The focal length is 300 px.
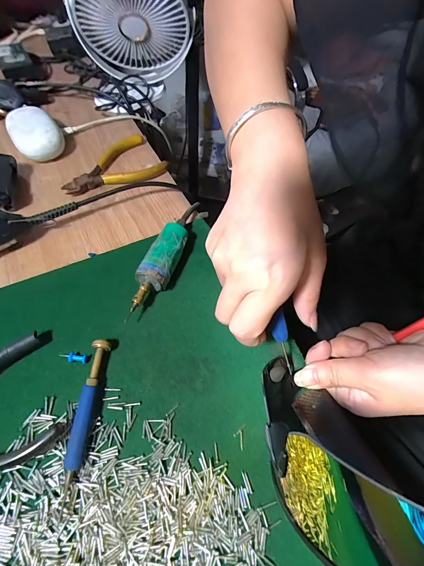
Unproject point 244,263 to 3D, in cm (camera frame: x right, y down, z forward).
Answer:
(2.0, -1.2, 18.2)

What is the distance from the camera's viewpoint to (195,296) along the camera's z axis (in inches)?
10.88

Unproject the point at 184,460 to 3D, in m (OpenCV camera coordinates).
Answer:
(-0.018, 0.121, 0.205)

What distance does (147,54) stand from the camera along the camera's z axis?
1.509 ft

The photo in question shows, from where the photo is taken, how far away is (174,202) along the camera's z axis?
35.1 centimetres

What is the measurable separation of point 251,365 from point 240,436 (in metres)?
0.052

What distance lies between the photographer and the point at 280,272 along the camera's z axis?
178 millimetres

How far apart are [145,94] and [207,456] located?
0.503 metres

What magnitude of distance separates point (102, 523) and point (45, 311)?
16.7 centimetres

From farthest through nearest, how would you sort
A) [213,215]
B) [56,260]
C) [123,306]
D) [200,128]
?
[213,215] → [200,128] → [56,260] → [123,306]

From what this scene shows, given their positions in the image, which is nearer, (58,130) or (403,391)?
(403,391)

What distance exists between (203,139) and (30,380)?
4.393 feet

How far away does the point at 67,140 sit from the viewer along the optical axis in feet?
1.318

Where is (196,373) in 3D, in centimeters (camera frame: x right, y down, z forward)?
(-1.2, 7.1, 23.9)

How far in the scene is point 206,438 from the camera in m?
0.214

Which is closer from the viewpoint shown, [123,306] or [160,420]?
[160,420]

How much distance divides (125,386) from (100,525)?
3.30 inches

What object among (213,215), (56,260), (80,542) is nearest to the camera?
(80,542)

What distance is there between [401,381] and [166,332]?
0.173 meters

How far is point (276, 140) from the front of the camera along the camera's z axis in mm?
188

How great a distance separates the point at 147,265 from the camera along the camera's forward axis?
0.849 ft

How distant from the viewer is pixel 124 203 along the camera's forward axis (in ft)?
1.120

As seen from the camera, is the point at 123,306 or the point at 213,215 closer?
the point at 123,306
